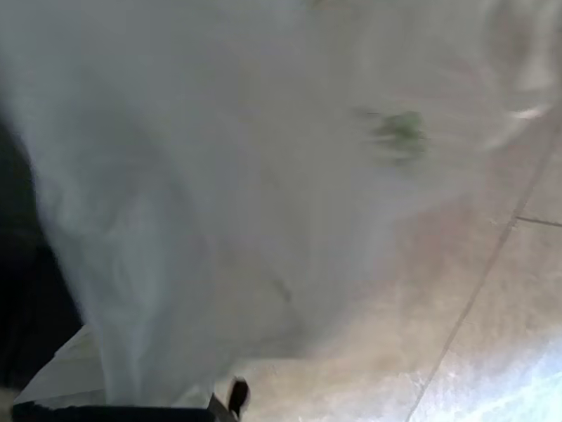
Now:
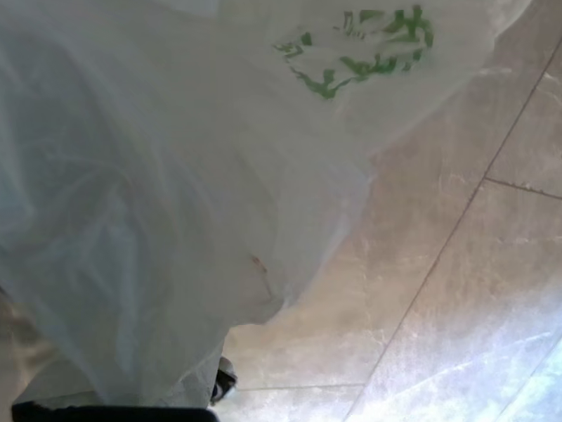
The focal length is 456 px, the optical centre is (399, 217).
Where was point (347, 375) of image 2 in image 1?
[385, 417]
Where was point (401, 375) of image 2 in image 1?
[439, 414]
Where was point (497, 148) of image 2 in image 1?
[526, 188]
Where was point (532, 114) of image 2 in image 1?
[561, 152]
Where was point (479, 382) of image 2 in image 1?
[520, 416]
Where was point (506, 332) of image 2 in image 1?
[545, 365]
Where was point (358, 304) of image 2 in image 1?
[394, 348]
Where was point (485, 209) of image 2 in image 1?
[517, 248]
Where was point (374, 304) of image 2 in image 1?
[409, 348]
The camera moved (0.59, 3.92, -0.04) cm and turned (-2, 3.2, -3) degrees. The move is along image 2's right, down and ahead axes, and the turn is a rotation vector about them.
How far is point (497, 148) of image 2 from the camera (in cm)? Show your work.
In image 1: (526, 188)
Lens distortion: small
Without the rotation = (526, 188) rotated by (2, -3.2, 3) degrees = (501, 178)
Shift in y = 178 - 148 = 30 px
Pixels from centre = 178 - 217 = -39 px
Depth = (focal length · move down - pixels from centre · move ahead) / shift = (456 · 3.92 - (-39) · (-0.04)) / 30 = (1787.52 - 1.56) / 30 = 1785.96 / 30 = 59.5 cm
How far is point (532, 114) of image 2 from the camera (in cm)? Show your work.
In image 1: (561, 152)
Lens distortion: small
Without the rotation = (561, 152) rotated by (2, -3.2, 3) degrees = (537, 145)
Shift in y = 145 - 114 = 31 px
Pixels from centre = 145 - 217 = -72 px
Depth = (focal length · move down - pixels from centre · move ahead) / shift = (456 · 3.92 - (-72) · (-0.04)) / 31 = (1787.52 - 2.88) / 31 = 1784.64 / 31 = 57.6 cm
